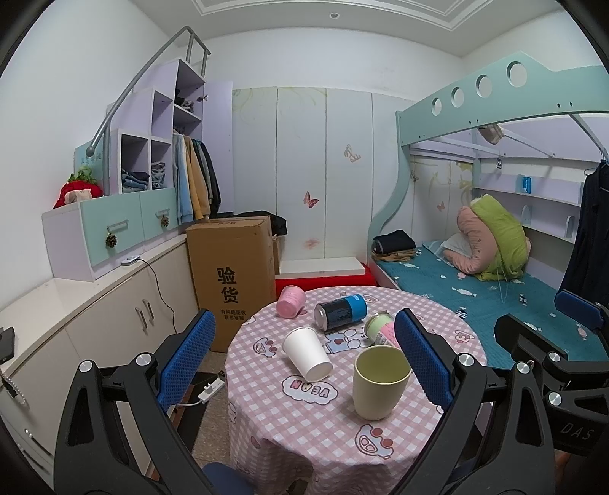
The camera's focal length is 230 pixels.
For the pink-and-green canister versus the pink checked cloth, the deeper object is the pink-and-green canister.
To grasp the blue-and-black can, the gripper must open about sixty-nine millimetres.
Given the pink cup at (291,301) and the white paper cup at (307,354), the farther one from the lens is the pink cup.
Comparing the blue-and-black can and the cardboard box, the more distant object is the cardboard box.
